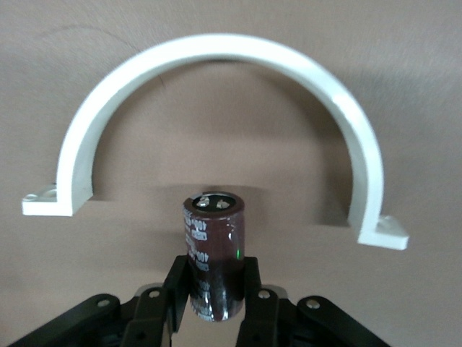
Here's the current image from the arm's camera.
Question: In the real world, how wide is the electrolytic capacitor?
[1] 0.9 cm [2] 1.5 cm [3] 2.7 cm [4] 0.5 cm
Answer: [3] 2.7 cm

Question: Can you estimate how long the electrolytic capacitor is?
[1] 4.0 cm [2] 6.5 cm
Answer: [2] 6.5 cm

